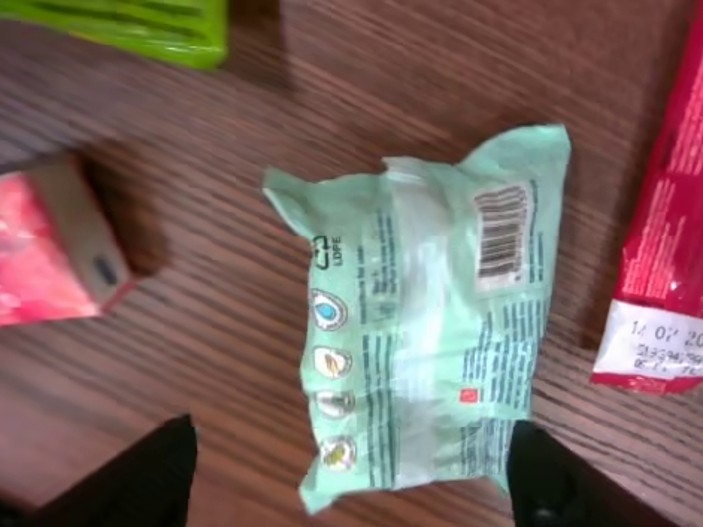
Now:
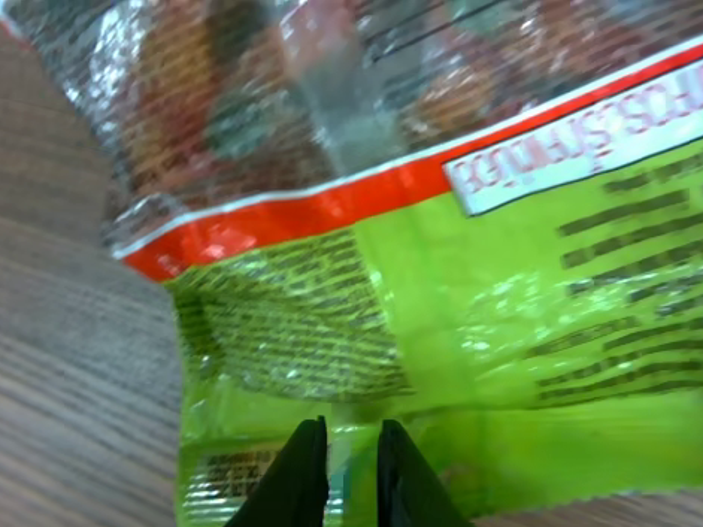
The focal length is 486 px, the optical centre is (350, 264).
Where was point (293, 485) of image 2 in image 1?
on the gripper
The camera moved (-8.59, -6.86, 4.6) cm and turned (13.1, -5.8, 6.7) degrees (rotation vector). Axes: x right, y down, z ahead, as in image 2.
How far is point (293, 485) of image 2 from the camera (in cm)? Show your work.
Same point in image 1: it moves with the camera, so can't triangulate
Estimated depth: about 6.6 cm
